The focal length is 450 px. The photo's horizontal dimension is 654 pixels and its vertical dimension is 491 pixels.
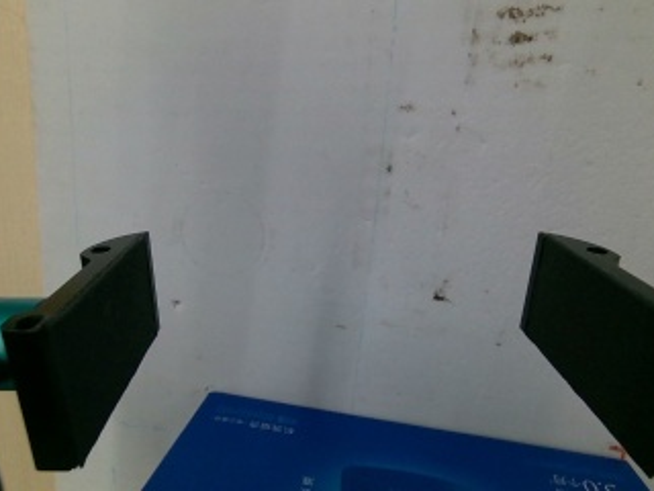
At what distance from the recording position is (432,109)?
0.23m

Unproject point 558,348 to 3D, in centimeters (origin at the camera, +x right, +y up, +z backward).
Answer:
(4.9, -2.2, -9.7)

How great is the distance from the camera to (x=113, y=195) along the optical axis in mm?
254

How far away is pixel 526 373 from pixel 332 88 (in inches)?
7.44

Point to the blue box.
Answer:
[397, 451]

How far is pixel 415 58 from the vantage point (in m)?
0.22

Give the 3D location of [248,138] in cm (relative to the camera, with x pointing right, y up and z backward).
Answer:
(-4.3, 5.8, -24.0)

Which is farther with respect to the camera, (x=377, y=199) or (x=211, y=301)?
(x=211, y=301)

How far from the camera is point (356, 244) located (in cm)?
24.7

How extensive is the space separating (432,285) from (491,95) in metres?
0.10

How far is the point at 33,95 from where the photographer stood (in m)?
0.25

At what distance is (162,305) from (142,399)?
2.72 inches

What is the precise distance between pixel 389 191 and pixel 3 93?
0.24 m

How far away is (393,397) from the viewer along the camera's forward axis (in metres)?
0.27

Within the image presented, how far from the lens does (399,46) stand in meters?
0.22

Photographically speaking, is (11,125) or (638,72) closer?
(638,72)

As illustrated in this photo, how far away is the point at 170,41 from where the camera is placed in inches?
9.17
